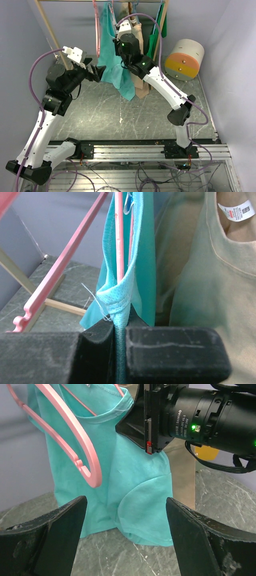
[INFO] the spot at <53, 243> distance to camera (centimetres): 66
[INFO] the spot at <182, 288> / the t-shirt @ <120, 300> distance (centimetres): 23
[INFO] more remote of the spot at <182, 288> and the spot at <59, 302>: spot at <59, 302>
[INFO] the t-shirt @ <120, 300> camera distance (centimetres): 9
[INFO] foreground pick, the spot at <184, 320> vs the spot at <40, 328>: spot at <184, 320>
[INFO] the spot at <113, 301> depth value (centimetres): 9
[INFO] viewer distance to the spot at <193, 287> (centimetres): 24
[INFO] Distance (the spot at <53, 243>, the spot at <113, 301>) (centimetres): 69
